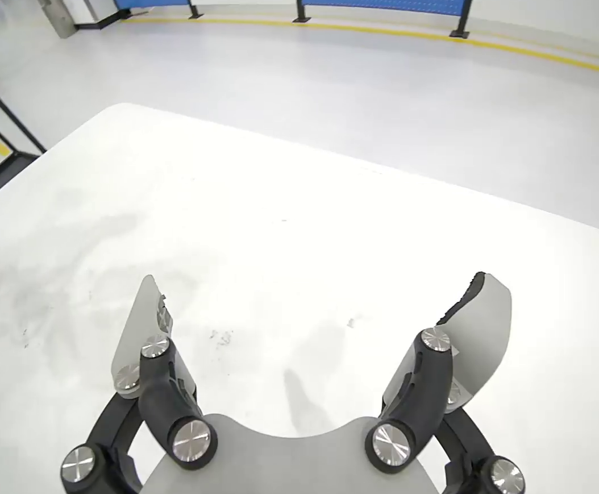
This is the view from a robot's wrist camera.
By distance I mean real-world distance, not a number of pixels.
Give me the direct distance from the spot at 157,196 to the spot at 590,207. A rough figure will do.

64 in.

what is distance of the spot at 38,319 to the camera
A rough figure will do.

13 in.

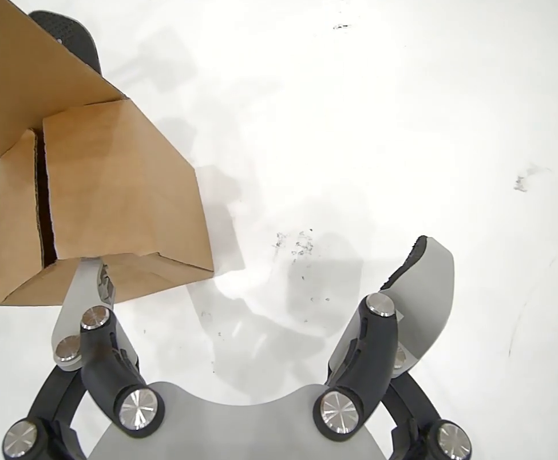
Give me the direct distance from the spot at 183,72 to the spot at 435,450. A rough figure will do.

10 in.

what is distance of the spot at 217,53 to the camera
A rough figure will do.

8 in.

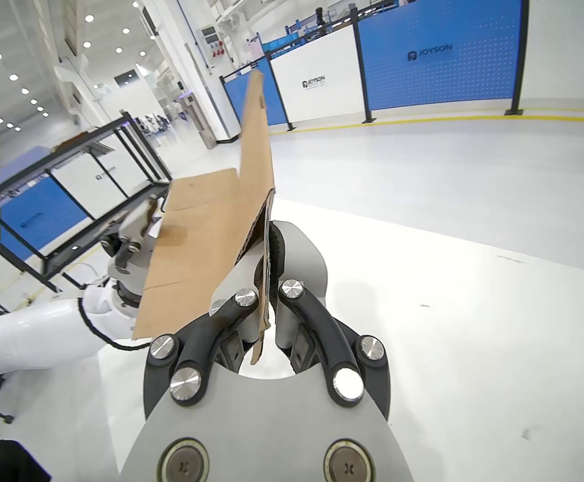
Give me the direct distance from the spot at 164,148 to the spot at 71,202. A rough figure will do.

74 in.

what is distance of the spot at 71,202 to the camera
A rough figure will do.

120 in.

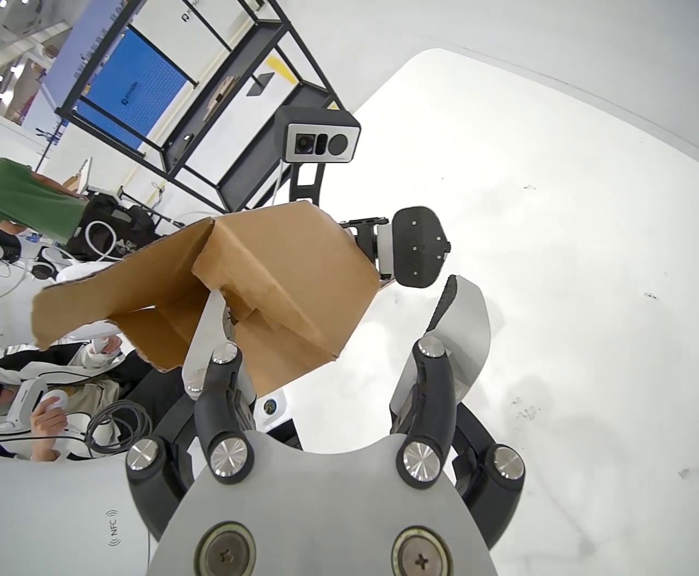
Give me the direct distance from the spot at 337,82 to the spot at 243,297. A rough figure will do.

83 in.

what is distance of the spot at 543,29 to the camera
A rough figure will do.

42 in.

